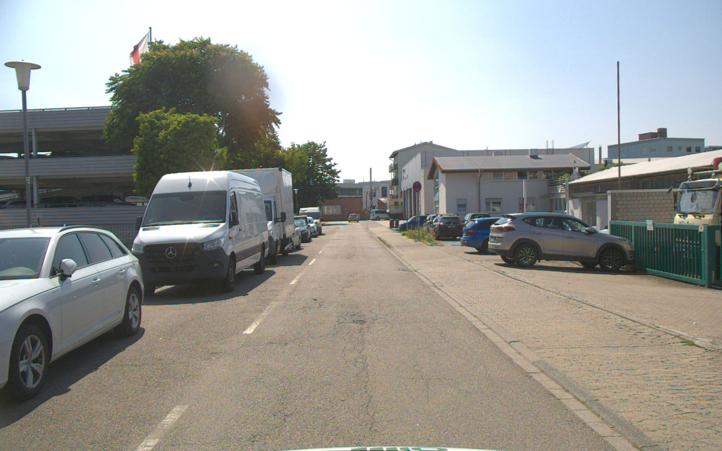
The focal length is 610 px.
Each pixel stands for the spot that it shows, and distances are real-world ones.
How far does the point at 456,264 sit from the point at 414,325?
1058cm

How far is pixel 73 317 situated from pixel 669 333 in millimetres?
7065

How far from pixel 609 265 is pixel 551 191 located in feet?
129

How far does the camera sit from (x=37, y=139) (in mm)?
40916

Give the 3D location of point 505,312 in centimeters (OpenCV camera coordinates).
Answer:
(234, 145, 1020)

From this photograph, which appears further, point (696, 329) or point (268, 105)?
point (268, 105)

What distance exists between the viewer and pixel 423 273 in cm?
1765

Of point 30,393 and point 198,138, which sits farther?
point 198,138

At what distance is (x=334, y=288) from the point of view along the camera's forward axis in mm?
14040

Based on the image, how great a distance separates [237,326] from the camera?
368 inches

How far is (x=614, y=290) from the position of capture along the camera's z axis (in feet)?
44.2

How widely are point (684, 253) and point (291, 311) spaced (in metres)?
11.5

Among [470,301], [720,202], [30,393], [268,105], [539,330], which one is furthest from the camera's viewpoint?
[268,105]

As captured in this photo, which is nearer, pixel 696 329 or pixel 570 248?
pixel 696 329

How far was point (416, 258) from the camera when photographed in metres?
22.9

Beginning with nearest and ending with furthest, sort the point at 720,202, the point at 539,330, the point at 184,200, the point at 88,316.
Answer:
the point at 88,316, the point at 539,330, the point at 184,200, the point at 720,202

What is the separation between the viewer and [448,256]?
23247 mm

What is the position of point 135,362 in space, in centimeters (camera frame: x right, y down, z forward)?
(-277, 160, 725)

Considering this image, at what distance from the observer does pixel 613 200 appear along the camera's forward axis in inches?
833

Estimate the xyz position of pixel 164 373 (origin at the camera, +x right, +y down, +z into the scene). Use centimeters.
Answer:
(-223, 160, 670)

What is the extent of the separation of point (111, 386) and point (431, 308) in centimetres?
619

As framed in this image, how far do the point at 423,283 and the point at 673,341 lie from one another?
313 inches

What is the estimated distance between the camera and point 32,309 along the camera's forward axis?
5667mm
